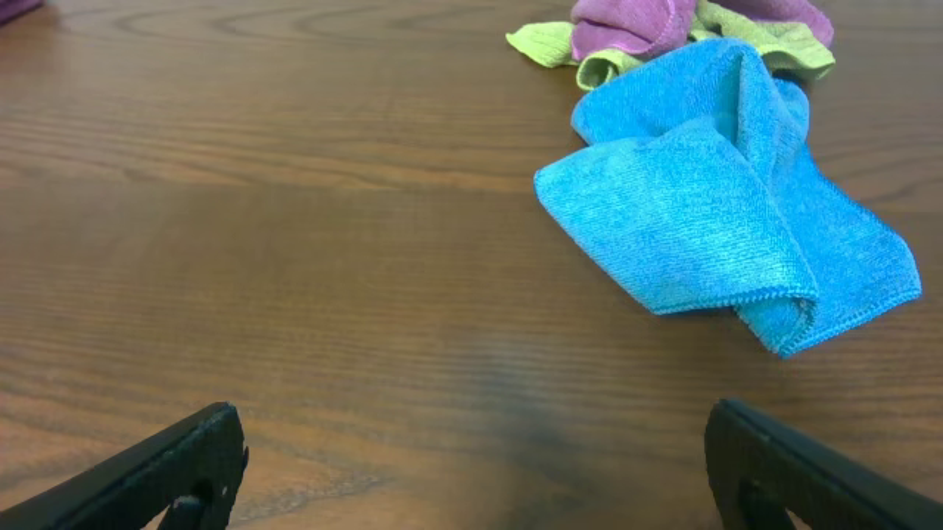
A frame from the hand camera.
Operator: Which of these two is closer to the gripper's fingertips: the green cloth at pixel 784,41 or the blue cloth at pixel 696,200?
Robot: blue cloth
Operator: For a robot that picked up the green cloth at pixel 784,41, which way would it carry it to reach the purple cloth at pixel 637,27, left or right in the frame?
Robot: left
Operator: In this photo, which way must the blue cloth at pixel 696,200 travel vertically to reach the purple cloth at pixel 637,27: up or down?
Robot: up
Operator: Moving the gripper 50 cm ahead, are its fingertips left short of the purple cloth at pixel 637,27? Write 1 for yes and 0 for no.
Robot: 0
